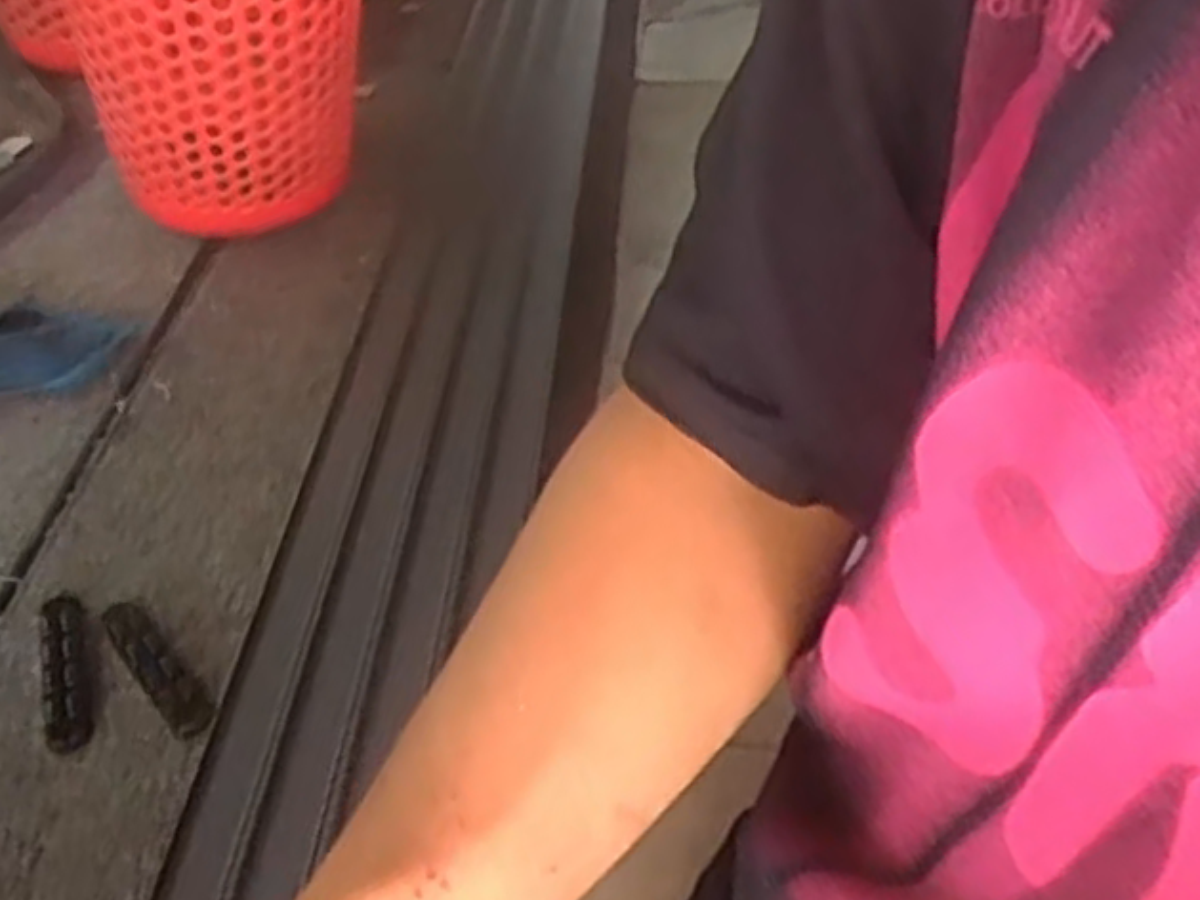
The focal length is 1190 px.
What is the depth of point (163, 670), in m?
0.504
